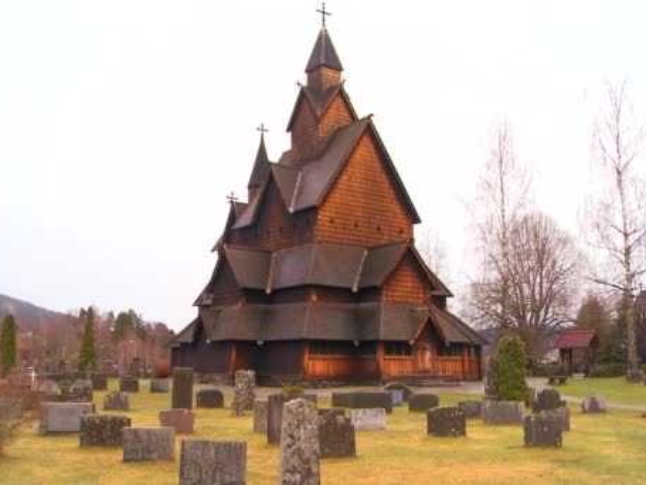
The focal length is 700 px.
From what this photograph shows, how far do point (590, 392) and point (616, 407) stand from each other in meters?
9.30

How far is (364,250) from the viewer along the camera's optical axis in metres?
39.3

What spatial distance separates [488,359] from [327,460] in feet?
39.9

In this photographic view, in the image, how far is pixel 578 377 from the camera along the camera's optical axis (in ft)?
162

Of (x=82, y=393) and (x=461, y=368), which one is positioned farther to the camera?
(x=461, y=368)

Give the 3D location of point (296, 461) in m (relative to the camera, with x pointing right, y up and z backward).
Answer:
(-0.32, -2.62, -8.39)

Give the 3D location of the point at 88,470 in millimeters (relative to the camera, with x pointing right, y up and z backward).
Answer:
(-3835, -3722, -11247)

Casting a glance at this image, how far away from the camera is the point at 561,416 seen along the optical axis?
586 inches

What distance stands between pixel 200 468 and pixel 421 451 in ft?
18.5

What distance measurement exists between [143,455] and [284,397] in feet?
11.2

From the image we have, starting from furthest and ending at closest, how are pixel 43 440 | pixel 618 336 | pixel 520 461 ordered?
pixel 618 336 → pixel 43 440 → pixel 520 461

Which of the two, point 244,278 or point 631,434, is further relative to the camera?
point 244,278

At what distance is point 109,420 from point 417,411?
37.0 ft

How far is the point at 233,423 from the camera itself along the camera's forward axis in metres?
19.0

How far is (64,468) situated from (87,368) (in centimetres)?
4161

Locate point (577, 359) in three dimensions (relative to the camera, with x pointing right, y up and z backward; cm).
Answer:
(2338, -1077, -6599)

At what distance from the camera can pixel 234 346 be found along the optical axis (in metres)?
36.3

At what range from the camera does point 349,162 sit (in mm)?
39467

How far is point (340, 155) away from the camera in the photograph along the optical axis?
39533mm

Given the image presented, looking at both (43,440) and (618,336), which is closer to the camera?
(43,440)

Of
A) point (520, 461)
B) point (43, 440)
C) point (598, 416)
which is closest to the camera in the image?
point (520, 461)

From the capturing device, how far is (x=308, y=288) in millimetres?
35923

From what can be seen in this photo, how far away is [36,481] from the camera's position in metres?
10.2
